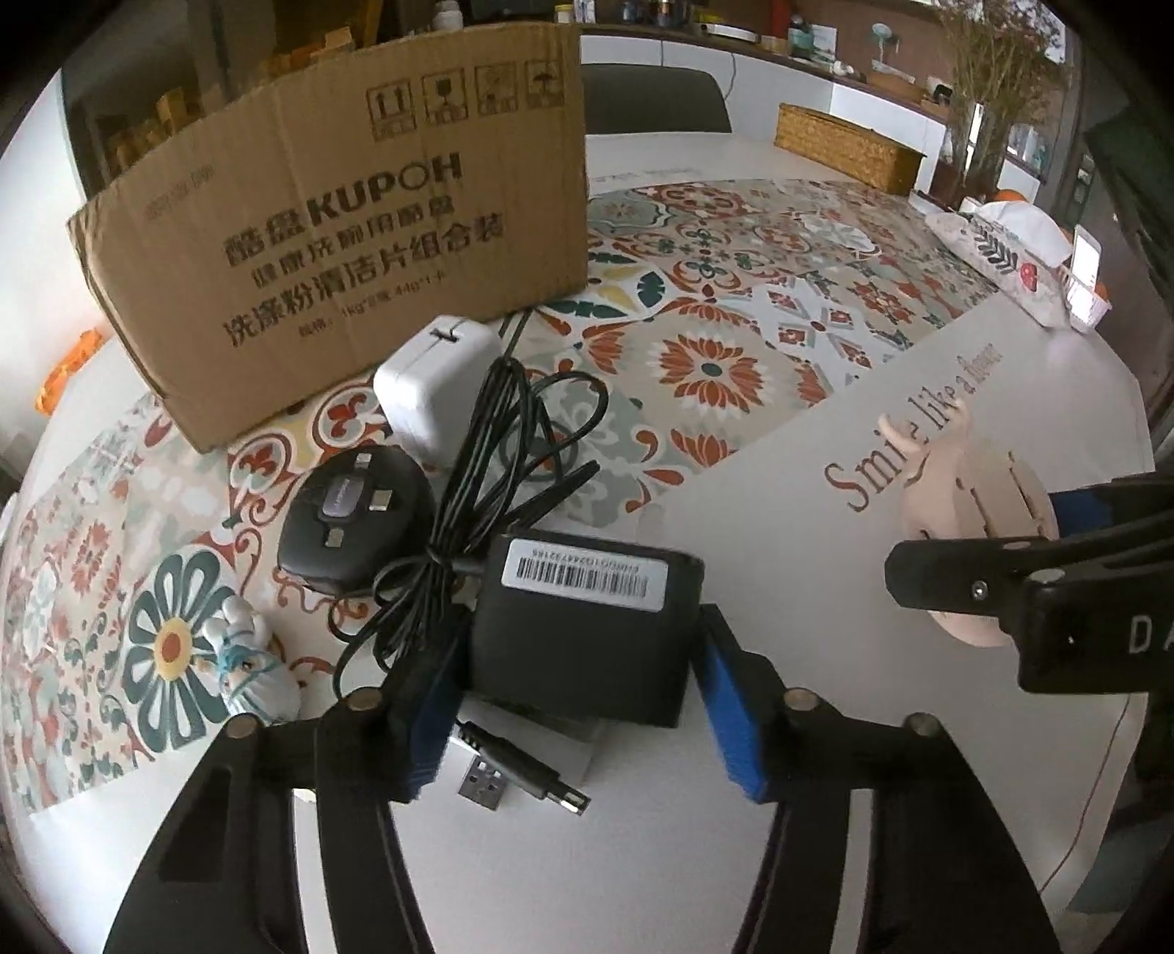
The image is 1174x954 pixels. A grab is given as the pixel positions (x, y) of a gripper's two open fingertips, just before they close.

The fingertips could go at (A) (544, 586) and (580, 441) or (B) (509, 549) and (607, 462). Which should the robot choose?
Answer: B

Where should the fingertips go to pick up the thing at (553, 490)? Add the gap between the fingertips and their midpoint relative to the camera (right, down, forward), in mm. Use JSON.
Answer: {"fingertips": [[459, 571], [647, 445]], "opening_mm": 82, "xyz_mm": [-8, 1, 154]}

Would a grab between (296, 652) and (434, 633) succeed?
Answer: No

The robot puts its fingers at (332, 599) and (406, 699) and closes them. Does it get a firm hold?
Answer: Yes

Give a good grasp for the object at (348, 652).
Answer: [[335, 627], [383, 682]]

